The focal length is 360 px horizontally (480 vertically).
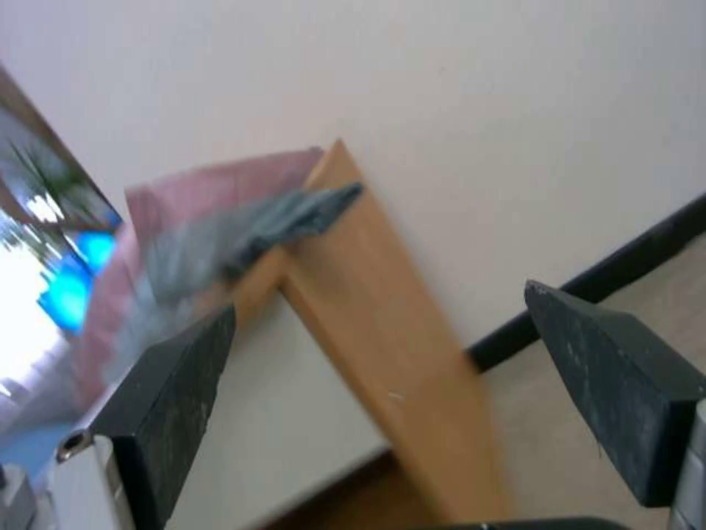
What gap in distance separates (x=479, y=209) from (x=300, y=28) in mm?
380

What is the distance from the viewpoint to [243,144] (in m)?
0.63

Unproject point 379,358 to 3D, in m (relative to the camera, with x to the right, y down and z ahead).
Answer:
(0.029, 0.077, 0.402)

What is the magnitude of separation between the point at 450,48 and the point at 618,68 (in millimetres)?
259

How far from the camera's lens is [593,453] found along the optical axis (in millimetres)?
527

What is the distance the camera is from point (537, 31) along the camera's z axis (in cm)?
54.3

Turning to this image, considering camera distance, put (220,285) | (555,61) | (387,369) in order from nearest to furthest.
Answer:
(220,285)
(387,369)
(555,61)

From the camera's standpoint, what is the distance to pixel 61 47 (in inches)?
23.68

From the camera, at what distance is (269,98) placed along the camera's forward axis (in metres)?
0.60

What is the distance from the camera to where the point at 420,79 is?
57.8 cm

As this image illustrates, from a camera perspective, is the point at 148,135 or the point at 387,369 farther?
the point at 148,135

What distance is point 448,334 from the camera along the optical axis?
69.0 centimetres

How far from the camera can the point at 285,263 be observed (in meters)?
0.30

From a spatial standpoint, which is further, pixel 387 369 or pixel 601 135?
pixel 601 135

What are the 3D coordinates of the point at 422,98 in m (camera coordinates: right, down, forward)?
(0.112, -0.207, 0.587)

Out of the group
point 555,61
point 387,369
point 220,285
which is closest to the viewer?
point 220,285

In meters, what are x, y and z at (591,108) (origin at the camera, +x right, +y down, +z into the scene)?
(0.382, -0.191, 0.572)

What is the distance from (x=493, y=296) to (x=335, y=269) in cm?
42.4

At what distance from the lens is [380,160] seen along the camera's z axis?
0.62 m

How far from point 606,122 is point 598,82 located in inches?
2.04

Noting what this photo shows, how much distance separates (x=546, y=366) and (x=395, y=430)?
445mm

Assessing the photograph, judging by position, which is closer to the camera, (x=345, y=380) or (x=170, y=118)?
(x=345, y=380)

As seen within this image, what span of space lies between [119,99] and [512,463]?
81.7cm
